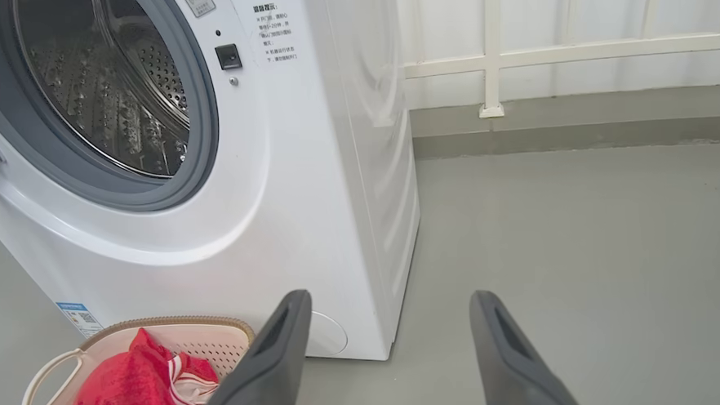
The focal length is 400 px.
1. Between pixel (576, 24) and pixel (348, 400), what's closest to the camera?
pixel (348, 400)
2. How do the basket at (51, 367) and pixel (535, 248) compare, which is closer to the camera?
basket at (51, 367)
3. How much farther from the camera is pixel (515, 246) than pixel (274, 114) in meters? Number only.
0.338
